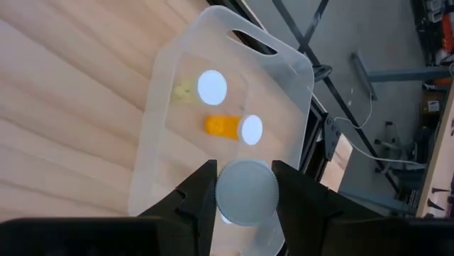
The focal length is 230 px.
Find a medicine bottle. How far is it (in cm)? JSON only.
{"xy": [247, 192], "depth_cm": 9.2}
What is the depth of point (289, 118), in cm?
34.2
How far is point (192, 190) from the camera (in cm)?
7.4
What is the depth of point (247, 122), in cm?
20.2
